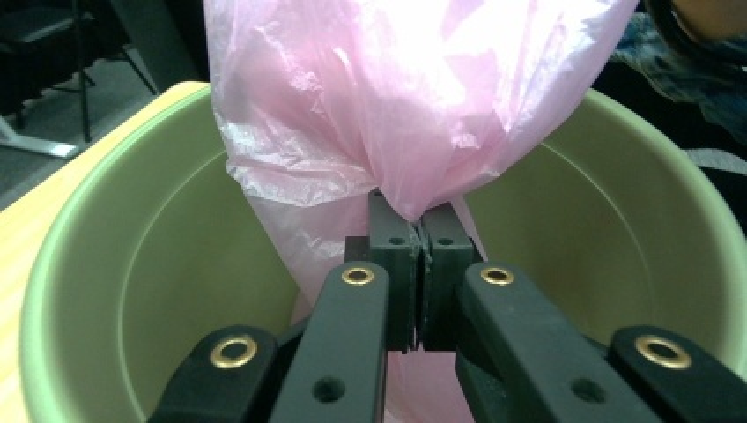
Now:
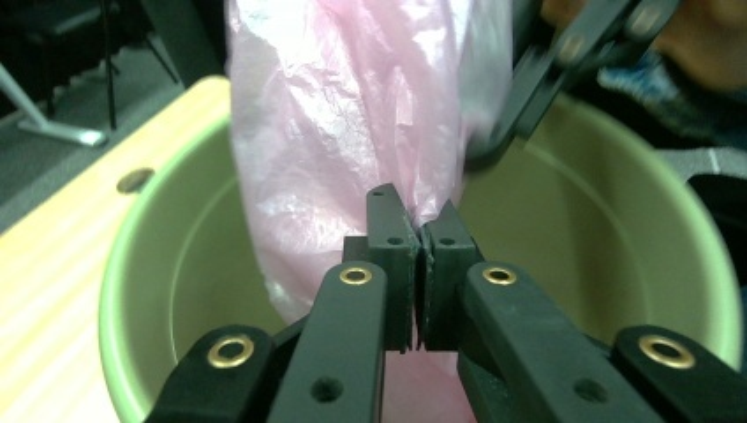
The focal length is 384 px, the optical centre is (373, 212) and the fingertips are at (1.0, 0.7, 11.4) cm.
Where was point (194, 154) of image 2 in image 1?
[154, 135]
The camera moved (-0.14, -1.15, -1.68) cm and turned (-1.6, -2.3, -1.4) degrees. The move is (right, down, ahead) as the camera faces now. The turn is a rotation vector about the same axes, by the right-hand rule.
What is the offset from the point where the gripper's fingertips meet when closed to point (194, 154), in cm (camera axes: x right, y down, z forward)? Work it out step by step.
Match in image 1: (154, 135)
Lens distortion: small
Without the rotation = (154, 135) rotated by (1.6, 2.3, 1.4) degrees = (175, 120)
Disparity in y = 120 - 154 = -34 px
Pixels from centre = 120 - 212 = -92 px
Depth = (focal length * move down - pixels from centre * move ahead) / disparity = (384 * (-1.15) - (-92) * (-1.68)) / (-34) = (-441.6 - 154.56) / (-34) = -596.16 / (-34) = 17.5 cm
Right of the camera = (x - centre x) * depth / focal length = (194 - 373) * 17.5 / 384 = -8.2 cm
Down from the camera = (y - centre y) * depth / focal length = (154 - 212) * 17.5 / 384 = -2.6 cm
From the fingertips = (right, down, depth) - fingertips = (-8.2, -2.6, 17.5) - (1.0, 0.7, 11.4) = (-9.2, -3.3, 6.1) cm
If I closed now, would that point be between the fingertips? no
